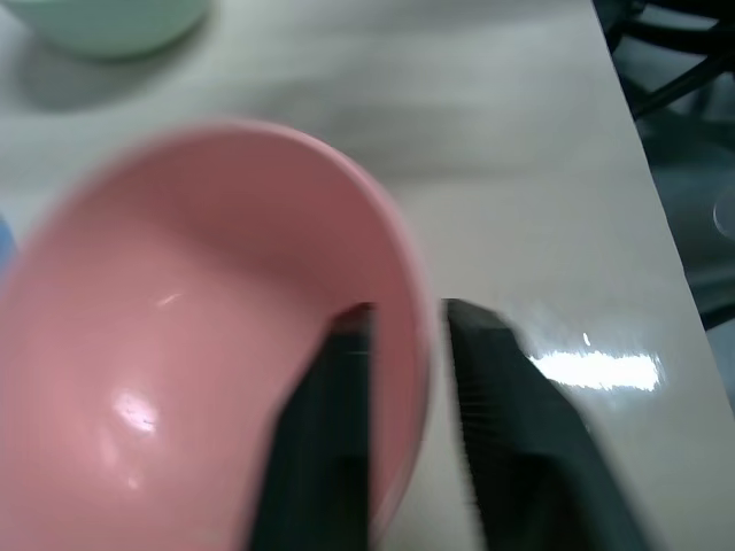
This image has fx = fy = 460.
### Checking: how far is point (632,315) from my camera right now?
15.6 cm

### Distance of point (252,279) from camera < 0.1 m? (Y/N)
N

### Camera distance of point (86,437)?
14.5 cm

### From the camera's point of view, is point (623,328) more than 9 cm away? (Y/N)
Y

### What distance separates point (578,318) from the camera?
15.9 cm

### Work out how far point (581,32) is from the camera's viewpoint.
22.0 cm

